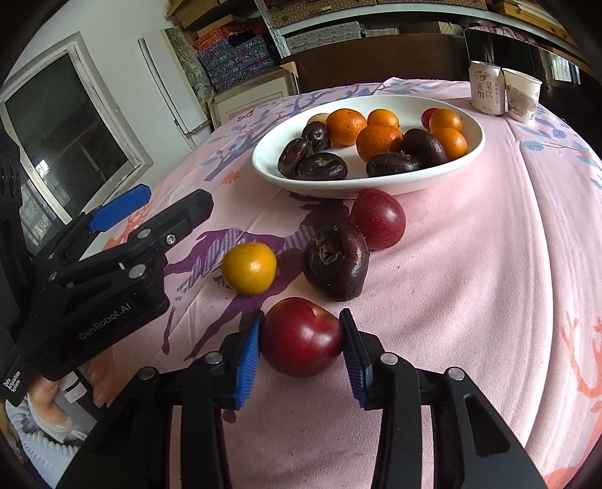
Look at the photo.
What is the Euclidean distance between the yellow fruit @ (248, 268) and the red plum @ (378, 218)?
(A) 5 centimetres (B) 8 centimetres
(B) 8 centimetres

will need to grip the yellow fruit @ (248, 268), how wide is it
(A) 8 centimetres (B) 4 centimetres
(B) 4 centimetres

How far from the dark fruit @ (334, 261) is the white bowl @ (380, 184)?
(A) 6 centimetres (B) 4 centimetres (C) 3 centimetres
(A) 6 centimetres

